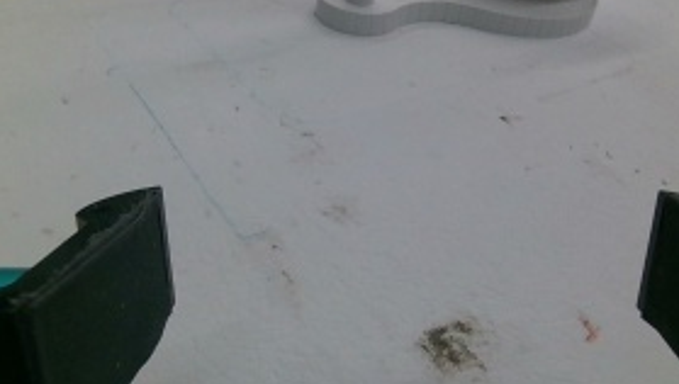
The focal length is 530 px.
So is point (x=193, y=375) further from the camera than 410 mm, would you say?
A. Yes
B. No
B.
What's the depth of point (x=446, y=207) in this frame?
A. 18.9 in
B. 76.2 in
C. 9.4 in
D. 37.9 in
C.
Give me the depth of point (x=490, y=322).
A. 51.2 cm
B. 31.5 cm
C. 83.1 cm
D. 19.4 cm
D.
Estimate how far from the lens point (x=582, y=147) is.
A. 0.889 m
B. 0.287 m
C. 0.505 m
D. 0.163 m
B.
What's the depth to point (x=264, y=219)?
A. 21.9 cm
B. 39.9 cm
A.
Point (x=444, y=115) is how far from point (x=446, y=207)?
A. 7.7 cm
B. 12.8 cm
A.
